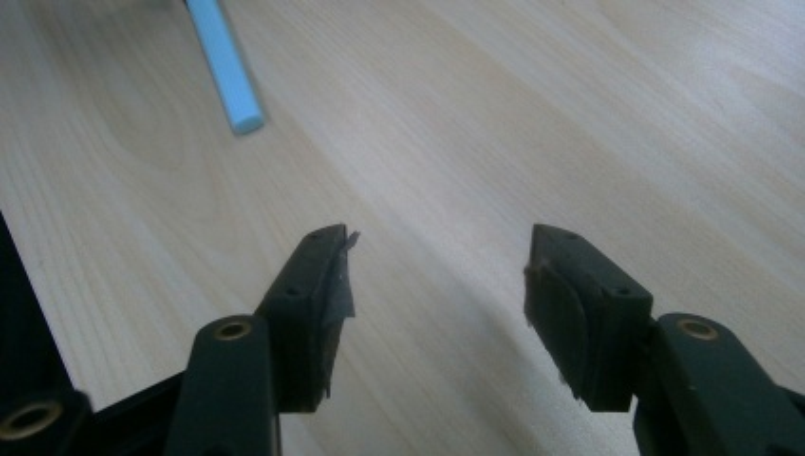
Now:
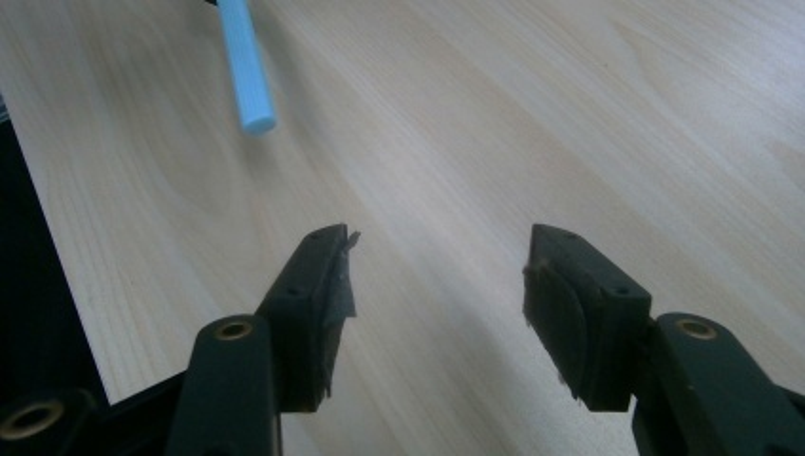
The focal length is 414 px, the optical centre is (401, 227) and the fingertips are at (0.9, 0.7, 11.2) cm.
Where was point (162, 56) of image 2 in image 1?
[110, 20]
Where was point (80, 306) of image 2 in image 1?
[32, 275]
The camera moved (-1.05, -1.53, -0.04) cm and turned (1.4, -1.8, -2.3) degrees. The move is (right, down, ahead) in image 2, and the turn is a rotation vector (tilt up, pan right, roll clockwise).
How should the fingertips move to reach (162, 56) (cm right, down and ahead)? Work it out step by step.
Match in image 1: (110, 20)
Lens distortion: small
Corrected for the turn = (110, 20) rotated by (-1.4, 1.8, 2.3) degrees = (140, 26)
Parallax in y = 26 - 56 = -30 px
Pixels from centre = 26 - 227 = -201 px
Depth = (focal length * move down - pixels from centre * move ahead) / parallax = (414 * (-1.53) - (-201) * (-0.04)) / (-30) = (-633.42 - 8.04) / (-30) = -641.46 / (-30) = 21.4 cm
Right of the camera: about -12.5 cm
Down from the camera: about -9.0 cm
From the fingertips = (right, down, depth) - fingertips = (-12.5, -9.0, 21.4) - (0.9, 0.7, 11.2) = (-13.4, -9.7, 10.2) cm
Between the fingers? no
